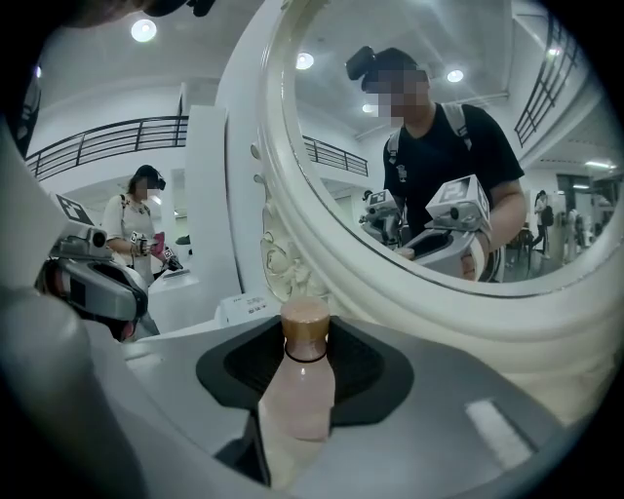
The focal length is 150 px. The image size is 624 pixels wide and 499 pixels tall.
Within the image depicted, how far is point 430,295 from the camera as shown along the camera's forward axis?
0.290 feet

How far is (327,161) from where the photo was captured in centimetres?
369.1

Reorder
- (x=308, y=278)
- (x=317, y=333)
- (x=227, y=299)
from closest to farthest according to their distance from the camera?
(x=317, y=333)
(x=308, y=278)
(x=227, y=299)

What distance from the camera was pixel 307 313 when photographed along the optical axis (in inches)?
3.56

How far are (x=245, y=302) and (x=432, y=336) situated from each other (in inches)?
12.07

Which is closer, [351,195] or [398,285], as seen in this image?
[398,285]

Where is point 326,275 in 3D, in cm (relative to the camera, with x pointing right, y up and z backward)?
(1.6, -2.9, -14.8)

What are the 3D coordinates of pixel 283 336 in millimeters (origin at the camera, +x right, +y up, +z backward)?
(-19, -62, -92)

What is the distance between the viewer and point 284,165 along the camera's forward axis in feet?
0.621

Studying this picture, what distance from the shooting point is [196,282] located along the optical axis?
0.727 m

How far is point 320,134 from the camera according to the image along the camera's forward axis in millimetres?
3373

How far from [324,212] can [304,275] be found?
0.089m

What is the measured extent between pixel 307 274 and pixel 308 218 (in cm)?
7.8

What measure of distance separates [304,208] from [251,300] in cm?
23.4

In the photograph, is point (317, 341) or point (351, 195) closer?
point (317, 341)

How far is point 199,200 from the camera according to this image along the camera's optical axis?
708 mm

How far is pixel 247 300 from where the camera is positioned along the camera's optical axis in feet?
0.952

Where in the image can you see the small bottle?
(303, 391)
